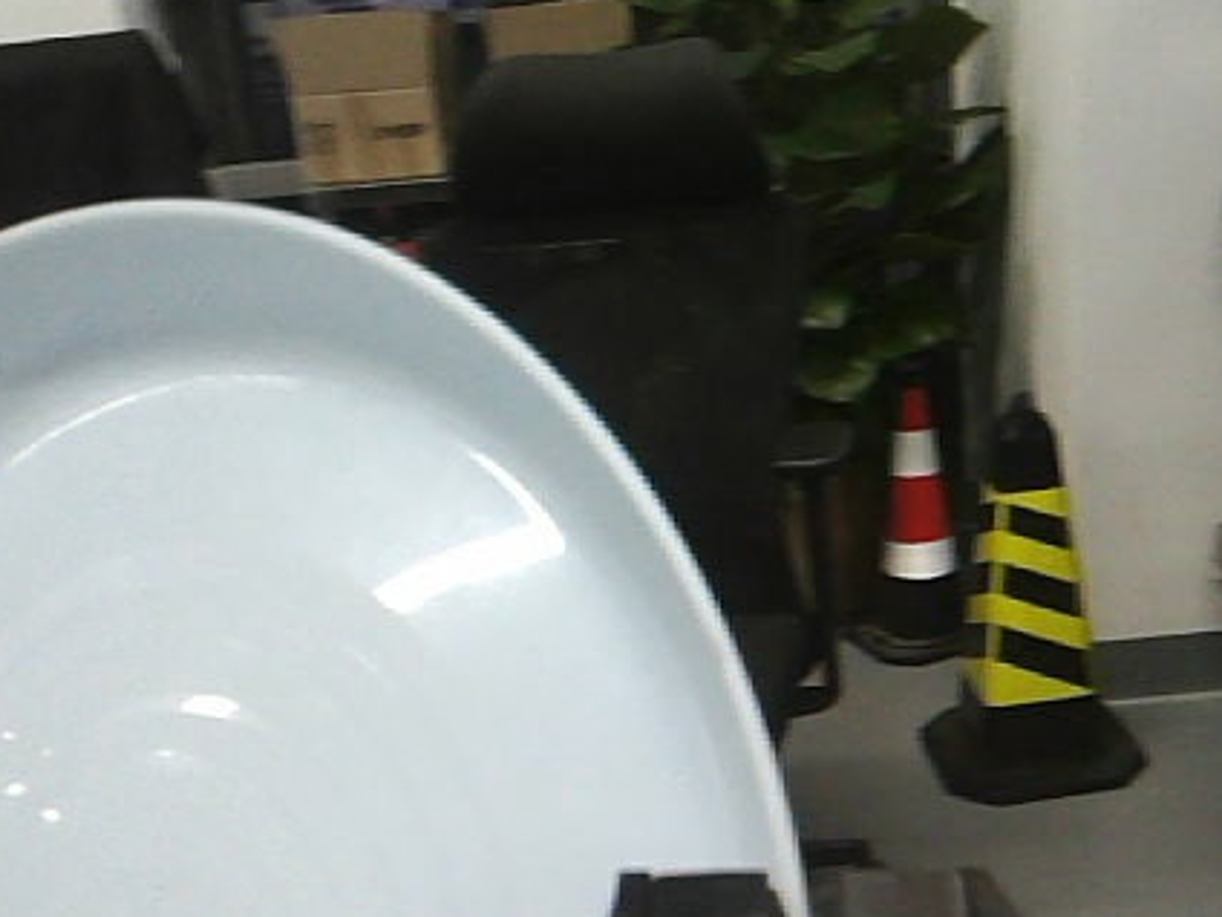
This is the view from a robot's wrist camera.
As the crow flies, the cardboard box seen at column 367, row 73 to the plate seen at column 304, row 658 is 2.77 metres.
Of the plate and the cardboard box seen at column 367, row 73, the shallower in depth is the plate.
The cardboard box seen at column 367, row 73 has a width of 0.29 metres.
